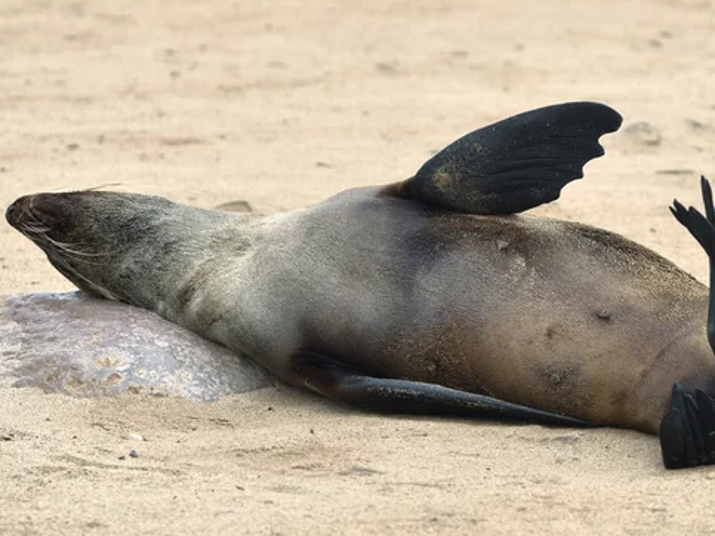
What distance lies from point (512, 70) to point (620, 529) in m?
11.9

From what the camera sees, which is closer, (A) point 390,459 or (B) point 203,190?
(A) point 390,459

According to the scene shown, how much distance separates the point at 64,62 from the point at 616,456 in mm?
11106

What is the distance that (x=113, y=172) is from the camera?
14.8 meters

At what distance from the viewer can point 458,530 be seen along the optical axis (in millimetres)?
7317

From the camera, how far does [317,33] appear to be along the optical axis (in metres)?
20.6

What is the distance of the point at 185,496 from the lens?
784 cm

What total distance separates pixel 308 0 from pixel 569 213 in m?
8.62

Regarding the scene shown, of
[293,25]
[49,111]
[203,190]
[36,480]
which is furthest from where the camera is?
[293,25]

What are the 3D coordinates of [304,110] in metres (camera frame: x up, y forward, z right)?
(0.86, 17.34, -0.29)

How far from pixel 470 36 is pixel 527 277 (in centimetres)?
1144

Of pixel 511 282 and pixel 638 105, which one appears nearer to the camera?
pixel 511 282

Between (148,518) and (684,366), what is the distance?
1.90 m

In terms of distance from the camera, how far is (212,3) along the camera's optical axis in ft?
71.8

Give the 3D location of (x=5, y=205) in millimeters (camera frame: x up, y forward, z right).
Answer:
(277, 13975, -1549)

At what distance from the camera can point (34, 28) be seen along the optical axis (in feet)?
67.3

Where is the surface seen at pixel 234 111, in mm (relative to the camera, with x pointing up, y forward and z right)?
(851, 17301, -669)

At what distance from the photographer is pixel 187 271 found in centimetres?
1051

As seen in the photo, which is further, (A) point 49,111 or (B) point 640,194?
(A) point 49,111

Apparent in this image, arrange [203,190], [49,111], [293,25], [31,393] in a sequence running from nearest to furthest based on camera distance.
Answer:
[31,393] < [203,190] < [49,111] < [293,25]

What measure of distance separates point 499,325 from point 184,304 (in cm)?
163

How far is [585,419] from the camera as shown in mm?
8949

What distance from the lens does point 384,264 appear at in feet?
31.5
